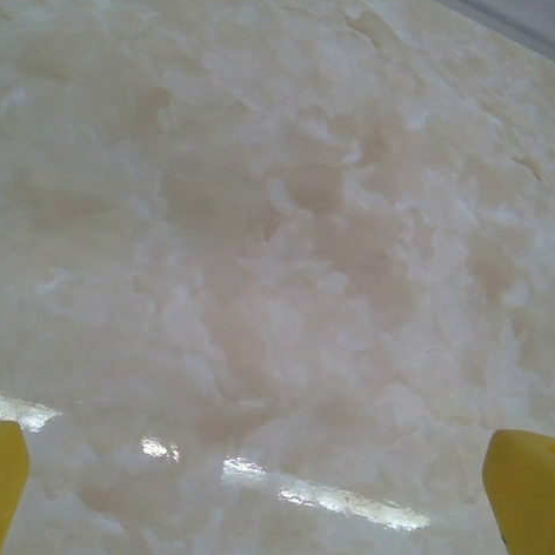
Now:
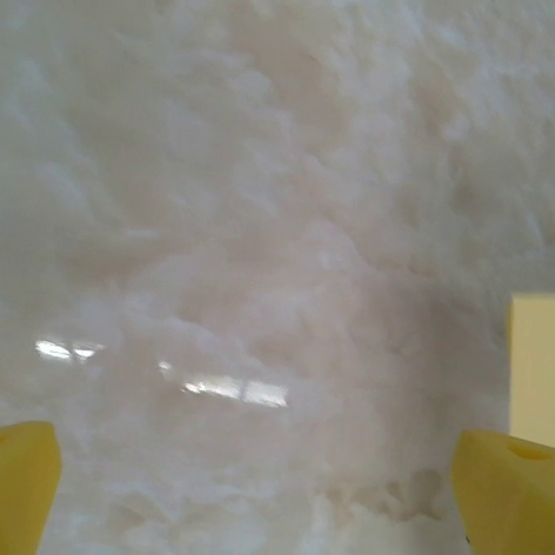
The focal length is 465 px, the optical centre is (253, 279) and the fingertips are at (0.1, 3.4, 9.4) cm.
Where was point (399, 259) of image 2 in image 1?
[468, 415]
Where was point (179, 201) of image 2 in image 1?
[279, 377]
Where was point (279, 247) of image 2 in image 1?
[360, 410]
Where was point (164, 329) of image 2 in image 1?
[268, 481]
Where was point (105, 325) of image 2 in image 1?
[225, 477]
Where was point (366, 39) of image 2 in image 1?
[426, 232]
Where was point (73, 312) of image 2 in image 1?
[201, 463]
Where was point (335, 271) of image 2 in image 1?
[410, 428]
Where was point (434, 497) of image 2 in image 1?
out of view
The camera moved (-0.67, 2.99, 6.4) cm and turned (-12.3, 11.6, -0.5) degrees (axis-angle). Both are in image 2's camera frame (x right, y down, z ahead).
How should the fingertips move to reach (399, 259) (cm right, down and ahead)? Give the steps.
Same point in image 1: (468, 415)
Lens distortion: small
Corrected for the turn = (468, 415) rotated by (12.3, -11.6, 0.5) degrees = (356, 307)
Parallax in y = 307 - 259 = 48 px
Pixels from centre = 307 - 279 = 28 px
Depth = (focal length × move down - pixels from centre × move ahead) / parallax = (465 × 2.99 - 28 × 6.4) / 48 = (1390.35 - 179.2) / 48 = 1211.15 / 48 = 25.2 cm
Right of the camera = (x - centre x) × depth / focal length = (399 - 253) × 25.2 / 465 = 7.9 cm
Down from the camera = (y - centre y) × depth / focal length = (259 - 279) × 25.2 / 465 = -1.1 cm
From the fingertips = (right, down, depth) - fingertips = (7.9, -1.1, 25.2) - (0.1, 3.4, 9.4) = (7.8, -4.5, 15.8) cm
Between the fingers? no
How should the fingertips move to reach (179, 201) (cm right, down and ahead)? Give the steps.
Same point in image 1: (279, 377)
Lens distortion: small
Corrected for the turn = (279, 377) rotated by (12.3, -11.6, 0.5) degrees = (184, 276)
Parallax in y = 276 - 201 = 75 px
Pixels from centre = 276 - 279 = -3 px
Depth = (focal length × move down - pixels from centre × move ahead) / parallax = (465 × 2.99 - (-3) × 6.4) / 75 = (1390.35 - (-19.2)) / 75 = 1409.55 / 75 = 18.8 cm
Right of the camera = (x - centre x) × depth / focal length = (179 - 253) × 18.8 / 465 = -3.0 cm
Down from the camera = (y - centre y) × depth / focal length = (201 - 279) × 18.8 / 465 = -3.2 cm
From the fingertips = (right, down, depth) - fingertips = (-3.0, -3.2, 18.8) - (0.1, 3.4, 9.4) = (-3.1, -6.6, 9.4) cm
Between the fingers? no
